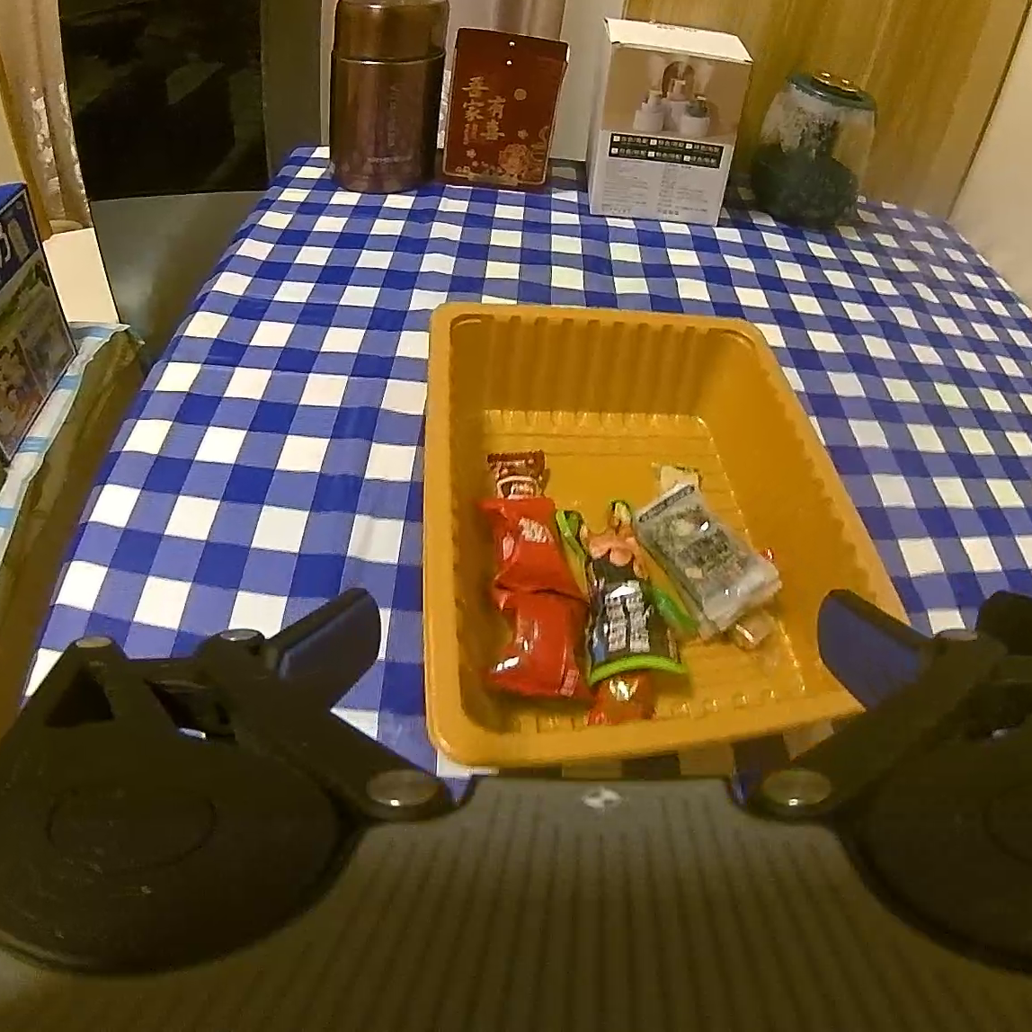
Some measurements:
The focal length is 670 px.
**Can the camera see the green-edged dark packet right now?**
yes

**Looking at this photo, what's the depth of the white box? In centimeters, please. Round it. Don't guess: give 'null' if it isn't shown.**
58 cm

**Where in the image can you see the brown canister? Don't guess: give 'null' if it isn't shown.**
(389, 89)

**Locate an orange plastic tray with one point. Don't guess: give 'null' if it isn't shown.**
(600, 341)

